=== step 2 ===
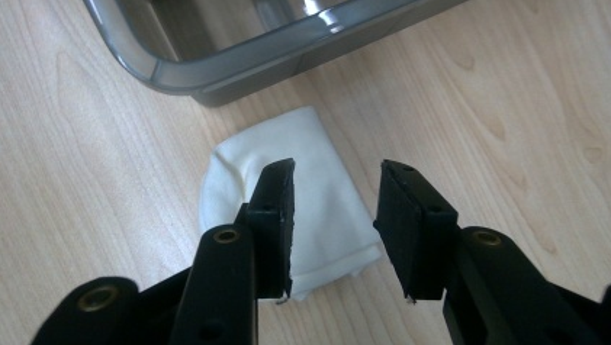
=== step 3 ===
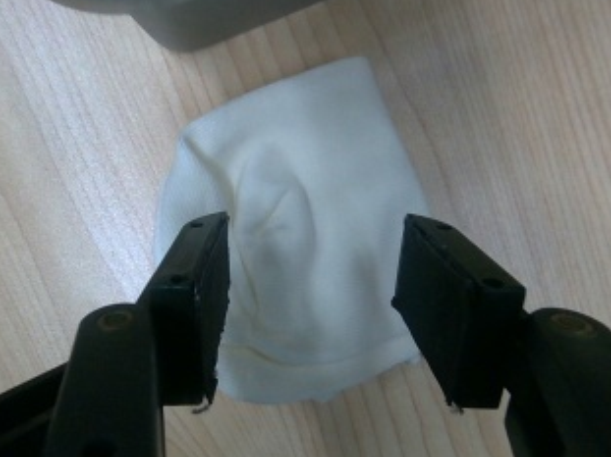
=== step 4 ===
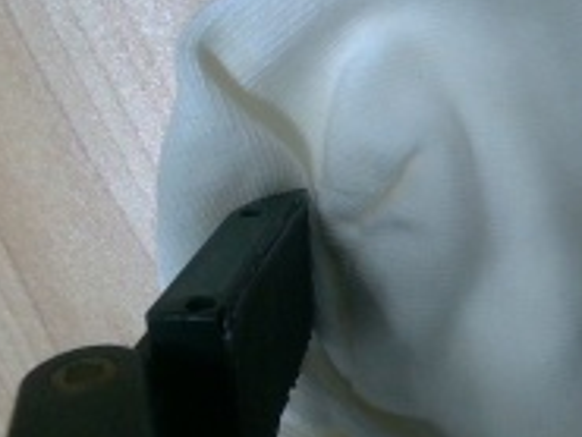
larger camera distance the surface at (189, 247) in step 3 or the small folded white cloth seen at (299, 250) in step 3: the small folded white cloth seen at (299, 250) in step 3
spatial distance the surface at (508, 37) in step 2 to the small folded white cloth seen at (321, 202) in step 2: 17 centimeters
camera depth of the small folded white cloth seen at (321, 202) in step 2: 17 centimeters
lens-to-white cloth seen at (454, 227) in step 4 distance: 9 centimeters
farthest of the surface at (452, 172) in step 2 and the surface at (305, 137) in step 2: the surface at (452, 172) in step 2
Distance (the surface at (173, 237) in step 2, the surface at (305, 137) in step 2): 9 centimeters
